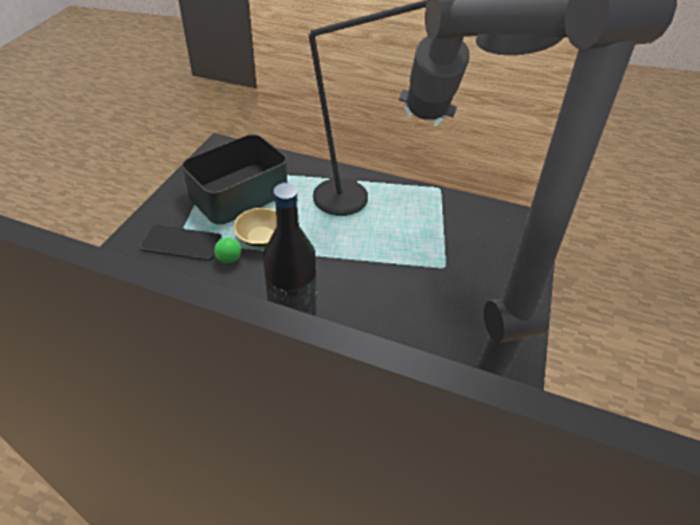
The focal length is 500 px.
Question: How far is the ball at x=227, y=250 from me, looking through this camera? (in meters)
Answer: 0.909 m or so.

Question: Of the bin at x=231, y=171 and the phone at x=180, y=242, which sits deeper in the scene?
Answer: The bin is deeper.

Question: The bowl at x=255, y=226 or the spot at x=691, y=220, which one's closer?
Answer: The bowl at x=255, y=226, by the look of it.

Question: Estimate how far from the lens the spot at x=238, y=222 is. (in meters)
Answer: 0.981 m or so.

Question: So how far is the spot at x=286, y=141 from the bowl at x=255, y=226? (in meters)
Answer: 0.607 m

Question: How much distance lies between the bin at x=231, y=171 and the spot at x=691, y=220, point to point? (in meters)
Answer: It's about 2.034 m.

